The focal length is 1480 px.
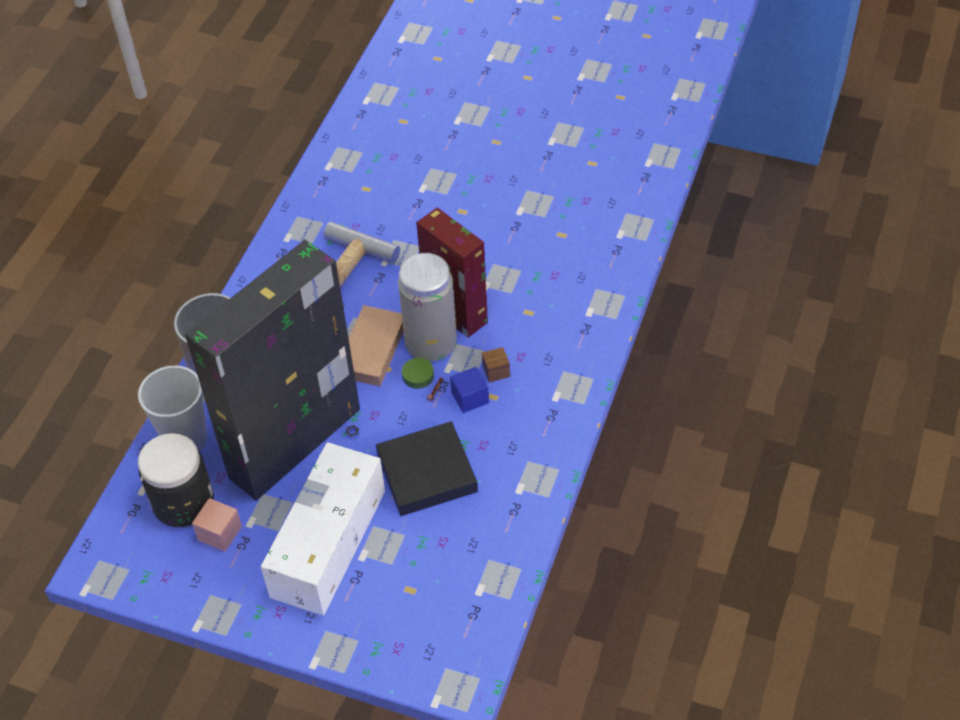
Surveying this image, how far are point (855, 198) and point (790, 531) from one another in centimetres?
83.5

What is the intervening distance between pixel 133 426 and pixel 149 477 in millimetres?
1064

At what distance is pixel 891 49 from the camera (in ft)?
11.064

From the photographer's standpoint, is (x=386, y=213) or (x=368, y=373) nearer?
(x=368, y=373)

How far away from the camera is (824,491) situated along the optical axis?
2657 millimetres

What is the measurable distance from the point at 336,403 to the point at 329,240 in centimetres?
32.5

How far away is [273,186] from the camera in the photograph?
10.400 feet

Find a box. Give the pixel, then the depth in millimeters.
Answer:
[426,468], 1851 millimeters

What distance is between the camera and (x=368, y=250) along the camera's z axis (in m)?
2.088

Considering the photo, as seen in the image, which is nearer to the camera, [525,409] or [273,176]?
[525,409]

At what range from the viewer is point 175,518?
1817 millimetres

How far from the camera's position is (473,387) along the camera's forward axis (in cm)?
191.0

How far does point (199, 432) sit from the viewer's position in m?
1.879

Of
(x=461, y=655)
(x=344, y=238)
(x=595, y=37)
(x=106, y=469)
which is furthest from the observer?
(x=106, y=469)

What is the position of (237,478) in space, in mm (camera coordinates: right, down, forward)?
(-303, 148, 1853)

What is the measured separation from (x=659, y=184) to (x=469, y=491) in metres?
0.599

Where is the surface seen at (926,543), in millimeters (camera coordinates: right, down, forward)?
(778, 320, 2585)

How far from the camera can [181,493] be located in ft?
5.835
